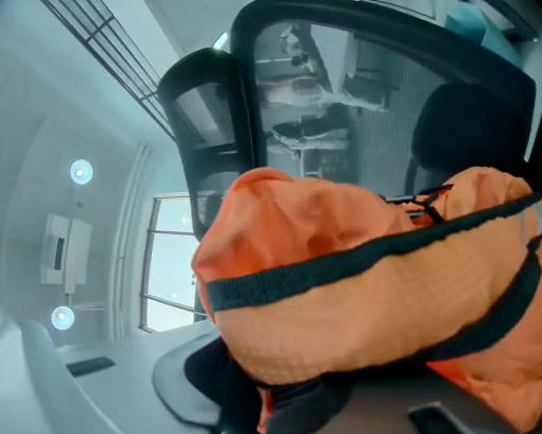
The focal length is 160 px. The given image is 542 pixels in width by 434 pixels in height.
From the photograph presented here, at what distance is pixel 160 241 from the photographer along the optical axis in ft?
11.356

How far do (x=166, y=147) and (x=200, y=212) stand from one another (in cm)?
479.0

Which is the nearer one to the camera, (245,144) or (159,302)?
(245,144)

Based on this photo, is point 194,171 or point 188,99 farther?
point 194,171

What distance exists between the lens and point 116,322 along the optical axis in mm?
2277

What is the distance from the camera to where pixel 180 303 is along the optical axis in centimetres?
294.4

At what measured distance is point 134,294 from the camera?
2856mm

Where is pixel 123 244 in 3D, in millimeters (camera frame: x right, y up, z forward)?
(-3544, -585, 2891)

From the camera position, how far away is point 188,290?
302.1 centimetres

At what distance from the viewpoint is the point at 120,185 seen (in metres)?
3.038

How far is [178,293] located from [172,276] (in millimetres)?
436

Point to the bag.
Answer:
(381, 283)

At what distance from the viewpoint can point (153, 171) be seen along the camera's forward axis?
3.705 meters

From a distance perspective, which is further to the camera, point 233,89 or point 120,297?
point 120,297

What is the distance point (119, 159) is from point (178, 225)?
2.432m

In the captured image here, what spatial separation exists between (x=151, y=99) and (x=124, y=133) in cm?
157.9

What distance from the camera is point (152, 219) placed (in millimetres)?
3649

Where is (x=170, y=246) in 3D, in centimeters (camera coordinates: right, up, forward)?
(-245.1, -68.6, 338.4)
